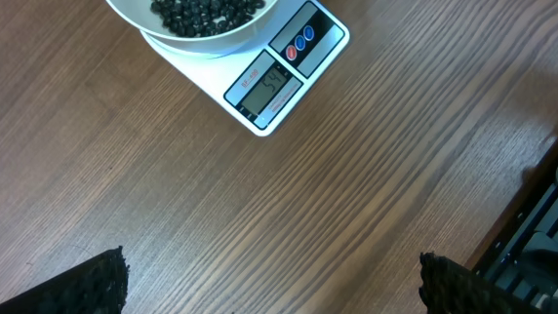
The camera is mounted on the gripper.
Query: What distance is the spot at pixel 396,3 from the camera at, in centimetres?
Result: It's 36.0 cm away.
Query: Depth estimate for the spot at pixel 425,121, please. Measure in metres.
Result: Somewhere near 0.349 m.
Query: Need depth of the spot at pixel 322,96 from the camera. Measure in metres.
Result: 0.348 m, roughly.
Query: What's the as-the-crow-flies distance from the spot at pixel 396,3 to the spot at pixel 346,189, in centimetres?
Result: ~22.2 cm
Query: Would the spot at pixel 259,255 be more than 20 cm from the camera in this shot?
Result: yep
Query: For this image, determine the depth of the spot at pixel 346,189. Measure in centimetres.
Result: About 34.0 cm from the camera.
